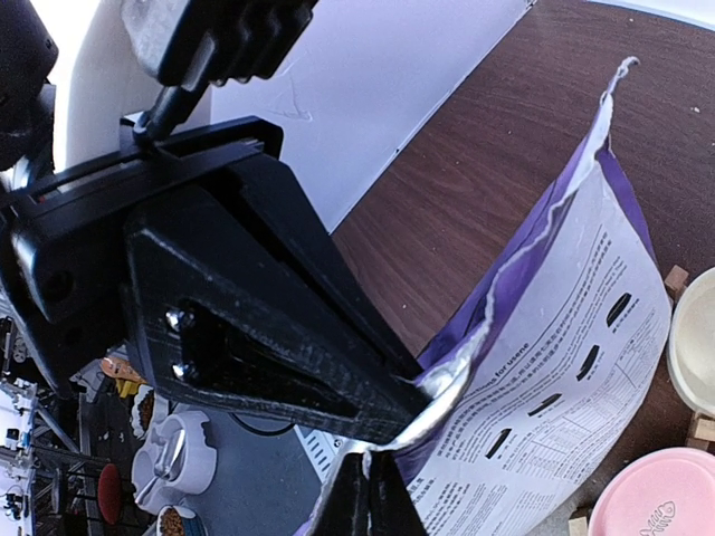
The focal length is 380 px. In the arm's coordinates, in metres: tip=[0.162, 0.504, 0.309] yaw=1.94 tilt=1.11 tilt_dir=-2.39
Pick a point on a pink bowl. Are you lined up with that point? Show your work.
Pink bowl: pixel (654, 510)
Spot straight below the gripper: (558, 458)
Offset right in the picture ≈ 0.082 m
Offset up in the picture ≈ -0.065 m
Picture right, in the arm's axes = (cos(yaw), sin(yaw)) = (cos(1.94), sin(1.94)) = (-0.361, 0.933)
Picture up, in the arm's axes = (-sin(yaw), cos(yaw)) = (-0.933, -0.361)
Move = offset right × picture right + offset up × picture up = 0.082 × (-0.361, 0.933) + (-0.065) × (-0.933, -0.361) = (0.031, 0.100) m
New position = tip + move = (0.162, 0.504) + (0.031, 0.100) = (0.193, 0.604) m
Length of the move = √(0.031² + 0.100²) = 0.105 m
Lined up (within 0.02 m)? 0.105 ≥ 0.02, so no
